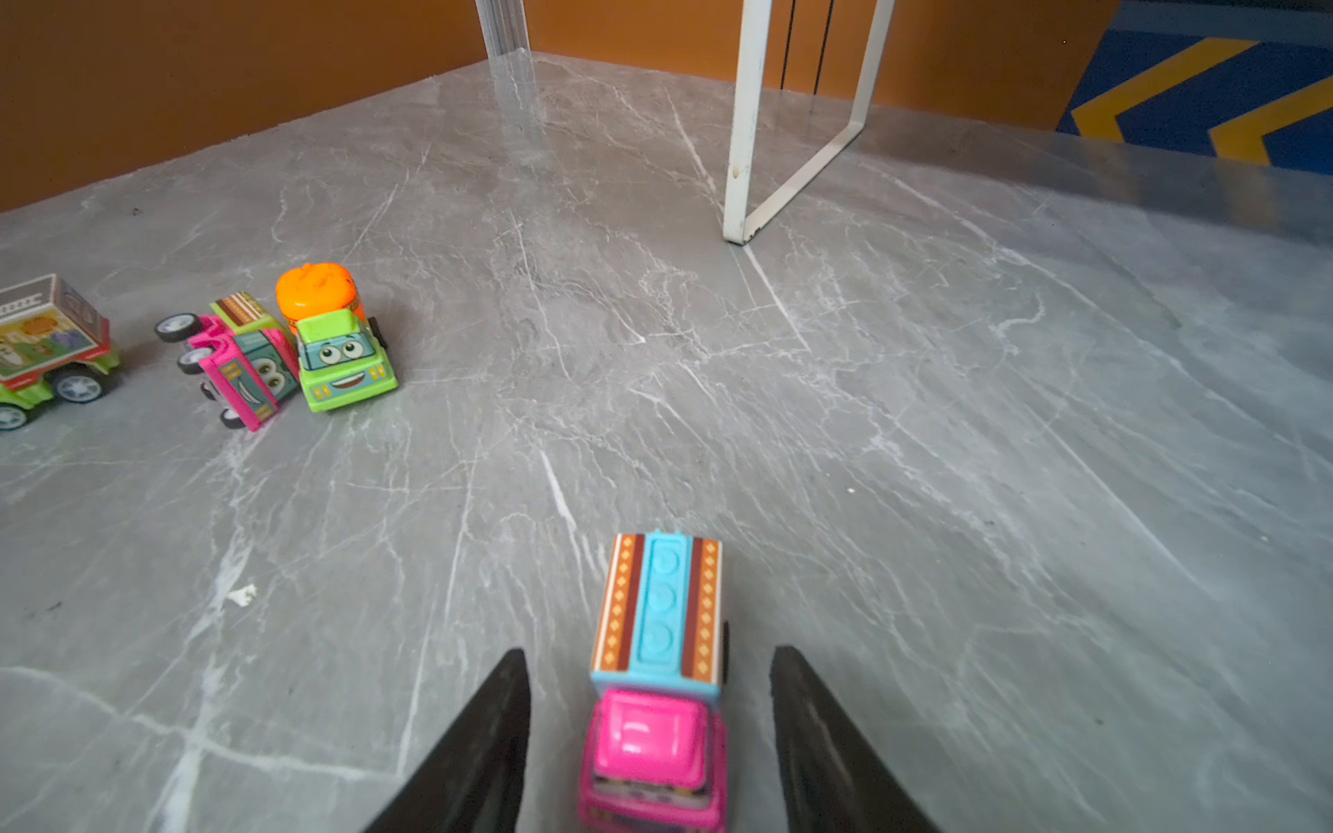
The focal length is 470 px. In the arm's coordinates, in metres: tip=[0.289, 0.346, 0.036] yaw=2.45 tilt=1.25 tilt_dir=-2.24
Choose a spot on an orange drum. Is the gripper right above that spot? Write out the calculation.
Orange drum: pixel (316, 290)
Spot straight below the gripper: (644, 668)
Error right in the picture ≈ -0.120 m
Error up in the picture ≈ 0.119 m
Picture right, in the arm's axes = (cos(yaw), sin(yaw)) = (cos(2.45), sin(2.45)) = (-0.770, 0.638)
Picture up, in the arm's axes = (-sin(yaw), cos(yaw)) = (-0.638, -0.770)
Move = error right * picture right + error up * picture up = -0.120 * (-0.770, 0.638) + 0.119 * (-0.638, -0.770) = (0.016, -0.168) m
Target = tip + move = (0.289, 0.346) + (0.016, -0.168) = (0.305, 0.178) m
Length of the move = sqrt(0.016^2 + (-0.168)^2) = 0.169 m
Lined up (within 0.02 m)? 0.169 >= 0.02, so no
